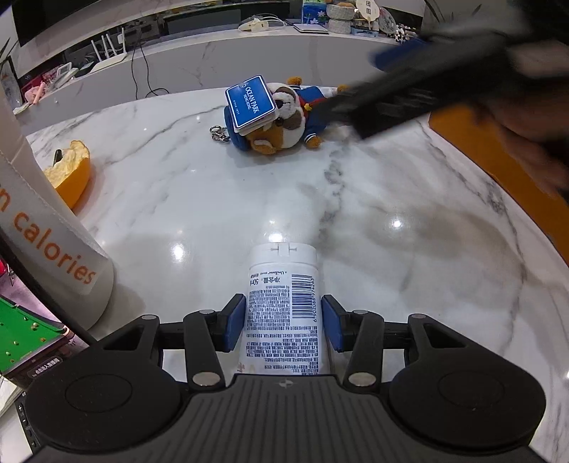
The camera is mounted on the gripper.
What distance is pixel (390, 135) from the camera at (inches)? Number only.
11.1
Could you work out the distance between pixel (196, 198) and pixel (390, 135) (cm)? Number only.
22.9
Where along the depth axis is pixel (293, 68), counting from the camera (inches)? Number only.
42.8
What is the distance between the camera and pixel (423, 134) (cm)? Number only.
29.1
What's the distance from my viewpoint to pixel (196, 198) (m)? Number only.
0.219
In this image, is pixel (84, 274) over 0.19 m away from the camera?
no
